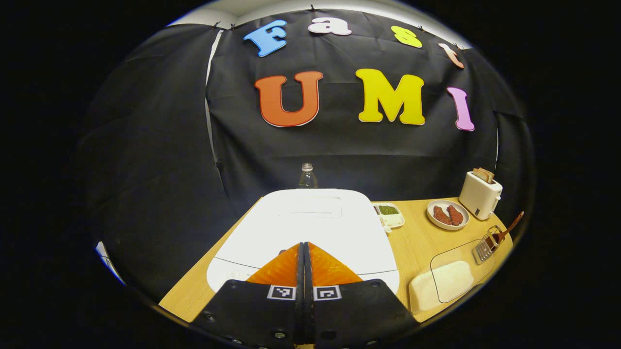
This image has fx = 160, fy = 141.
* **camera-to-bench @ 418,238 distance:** 13.1 in
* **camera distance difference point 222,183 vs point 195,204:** 6.5 in
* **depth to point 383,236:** 6.6 in
